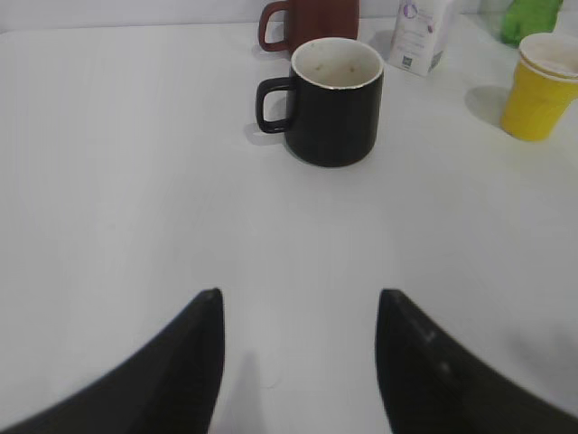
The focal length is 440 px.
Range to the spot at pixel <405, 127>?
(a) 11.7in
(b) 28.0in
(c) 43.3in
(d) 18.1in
d
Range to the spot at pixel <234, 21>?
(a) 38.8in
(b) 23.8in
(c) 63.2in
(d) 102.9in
b
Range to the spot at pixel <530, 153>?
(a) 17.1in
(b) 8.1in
a
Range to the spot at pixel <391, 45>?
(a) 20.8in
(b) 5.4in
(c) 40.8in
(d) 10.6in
a
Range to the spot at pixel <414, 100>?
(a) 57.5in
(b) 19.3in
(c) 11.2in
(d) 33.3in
b
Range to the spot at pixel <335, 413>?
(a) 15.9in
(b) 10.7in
b
